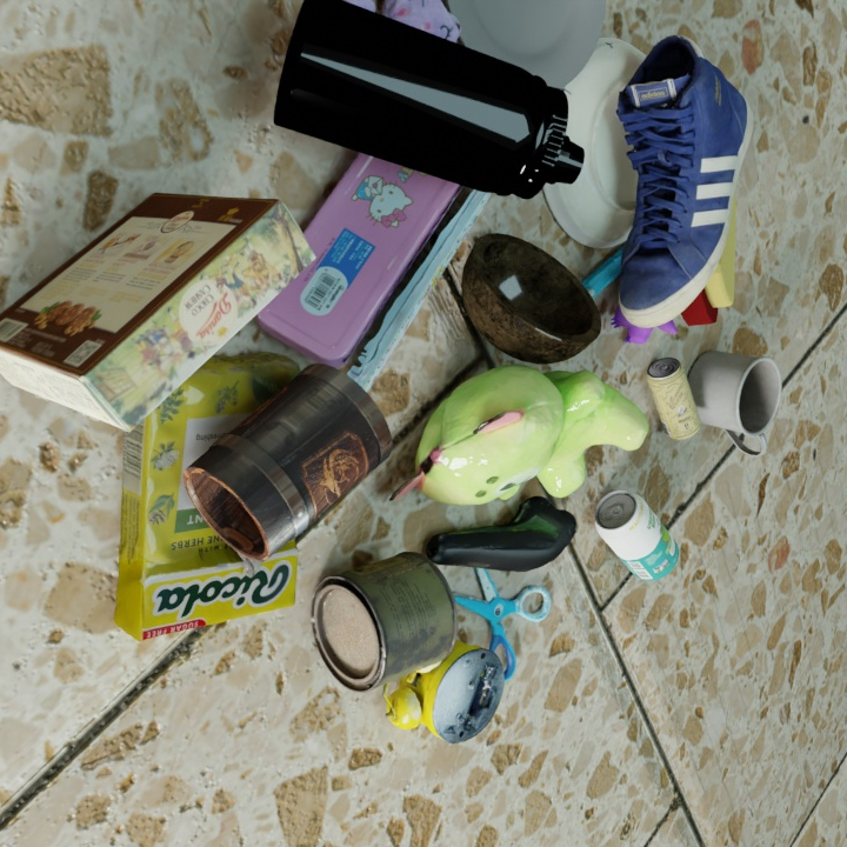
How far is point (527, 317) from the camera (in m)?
0.84
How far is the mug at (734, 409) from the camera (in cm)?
114.0
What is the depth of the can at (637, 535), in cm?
107.0
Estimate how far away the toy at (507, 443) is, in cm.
87.8
